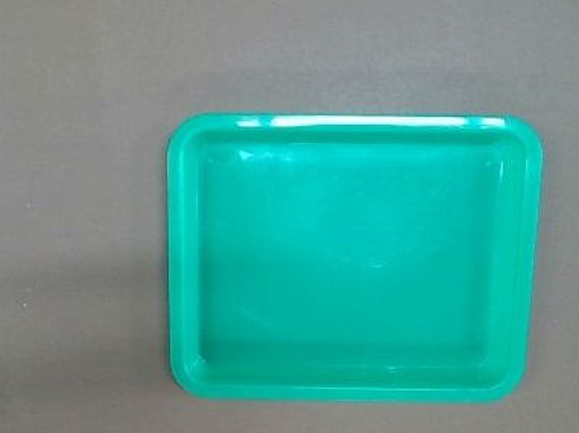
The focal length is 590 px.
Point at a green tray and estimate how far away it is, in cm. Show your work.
Pixel: (354, 252)
Endpoints: (171, 256), (533, 259)
Span in the image = sqrt((533 - 171)^2 + (259 - 256)^2) = 362 px
Actual span ≈ 32.8 cm
Distance from the camera = focal length * actual span / span in the image = 590 * 32.8 / 362 = 53.5 cm
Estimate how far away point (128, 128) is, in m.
0.547
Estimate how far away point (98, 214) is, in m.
0.562
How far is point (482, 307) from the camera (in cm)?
56.3
